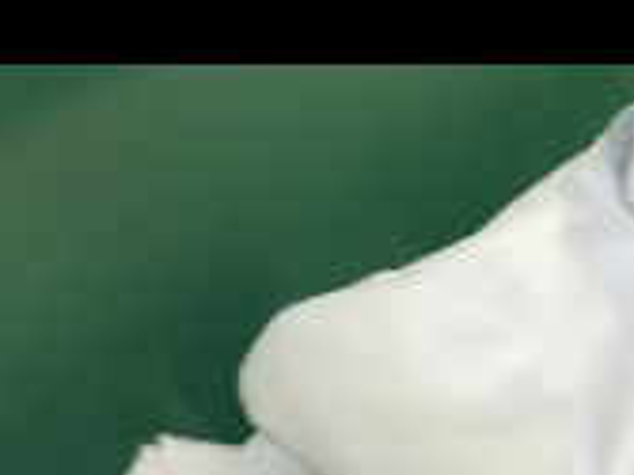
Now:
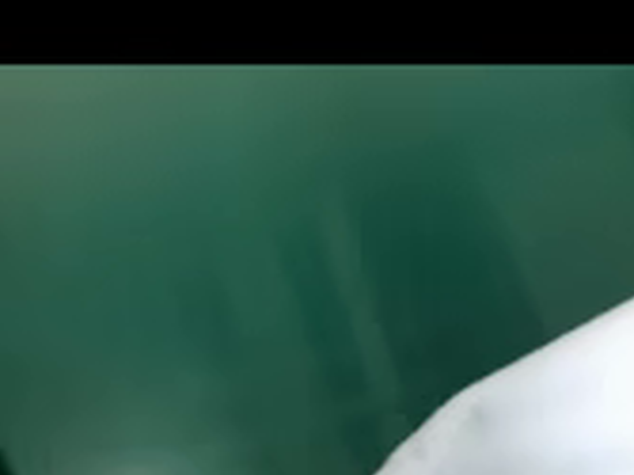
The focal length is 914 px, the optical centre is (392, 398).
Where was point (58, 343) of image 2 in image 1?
out of view
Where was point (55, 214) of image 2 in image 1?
out of view
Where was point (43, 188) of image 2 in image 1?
out of view
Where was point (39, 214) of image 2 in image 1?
out of view
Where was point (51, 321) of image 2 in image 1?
out of view
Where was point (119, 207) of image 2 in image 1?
out of view
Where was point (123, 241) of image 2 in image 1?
out of view
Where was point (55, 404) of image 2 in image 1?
out of view
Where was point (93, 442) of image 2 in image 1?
out of view
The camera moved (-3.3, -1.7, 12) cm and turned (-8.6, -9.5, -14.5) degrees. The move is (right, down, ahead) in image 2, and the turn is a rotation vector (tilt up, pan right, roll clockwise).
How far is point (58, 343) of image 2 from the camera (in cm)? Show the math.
Same point in image 1: out of view, so can't triangulate
Depth by eye ≈ 49.7 cm
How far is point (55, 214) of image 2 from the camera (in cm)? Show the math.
Same point in image 1: out of view, so can't triangulate
Depth by eye ≈ 51.7 cm
